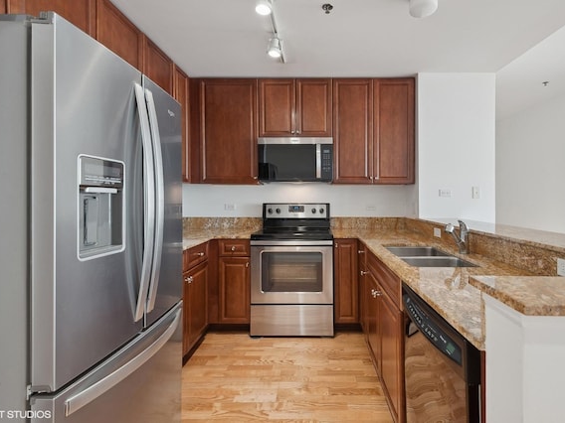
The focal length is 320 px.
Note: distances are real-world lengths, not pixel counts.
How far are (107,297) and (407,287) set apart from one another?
1.19m

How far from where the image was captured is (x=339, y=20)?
84.7 inches

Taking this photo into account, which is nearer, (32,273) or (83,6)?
(32,273)

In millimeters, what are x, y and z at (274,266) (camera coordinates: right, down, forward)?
(-76, 508, 2974)

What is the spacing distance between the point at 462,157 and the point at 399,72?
102 centimetres

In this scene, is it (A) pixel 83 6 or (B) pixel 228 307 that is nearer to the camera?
(A) pixel 83 6

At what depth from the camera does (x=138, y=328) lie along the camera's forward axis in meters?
1.19

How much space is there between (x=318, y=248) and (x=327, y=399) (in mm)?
1248

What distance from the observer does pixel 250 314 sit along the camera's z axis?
302 cm

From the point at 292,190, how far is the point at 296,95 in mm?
993

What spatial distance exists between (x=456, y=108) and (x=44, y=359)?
351 centimetres

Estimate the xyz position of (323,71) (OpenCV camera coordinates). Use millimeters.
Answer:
(392, -1323, 3057)

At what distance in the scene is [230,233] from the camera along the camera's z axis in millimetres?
3280

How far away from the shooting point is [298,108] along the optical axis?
323 cm

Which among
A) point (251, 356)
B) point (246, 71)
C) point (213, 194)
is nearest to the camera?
point (251, 356)

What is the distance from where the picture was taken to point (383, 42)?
2457mm

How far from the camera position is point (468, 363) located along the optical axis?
0.85 meters

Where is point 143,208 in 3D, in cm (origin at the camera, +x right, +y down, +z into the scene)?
(-51, -1, 119)

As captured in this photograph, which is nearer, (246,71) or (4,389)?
(4,389)

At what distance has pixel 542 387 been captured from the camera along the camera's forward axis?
22.2 inches

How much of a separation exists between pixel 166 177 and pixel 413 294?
1.16 m

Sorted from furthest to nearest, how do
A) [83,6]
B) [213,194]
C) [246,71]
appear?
1. [213,194]
2. [246,71]
3. [83,6]

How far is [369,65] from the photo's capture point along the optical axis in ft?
9.52
